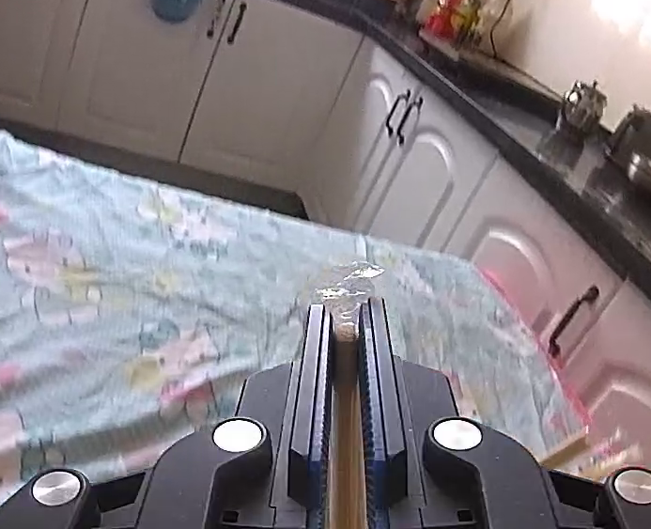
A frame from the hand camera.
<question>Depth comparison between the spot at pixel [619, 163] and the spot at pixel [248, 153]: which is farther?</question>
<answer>The spot at pixel [248, 153].</answer>
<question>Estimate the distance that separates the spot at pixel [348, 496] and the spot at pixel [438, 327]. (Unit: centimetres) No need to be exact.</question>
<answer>56 centimeters.</answer>
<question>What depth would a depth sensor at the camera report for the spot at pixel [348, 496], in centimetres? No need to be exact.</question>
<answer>12 centimeters.</answer>
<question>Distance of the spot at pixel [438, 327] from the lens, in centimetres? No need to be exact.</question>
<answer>67 centimeters.</answer>
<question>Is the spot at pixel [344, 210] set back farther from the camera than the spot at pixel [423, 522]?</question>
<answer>Yes.</answer>
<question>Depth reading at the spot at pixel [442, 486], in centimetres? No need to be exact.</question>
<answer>8 centimeters.</answer>
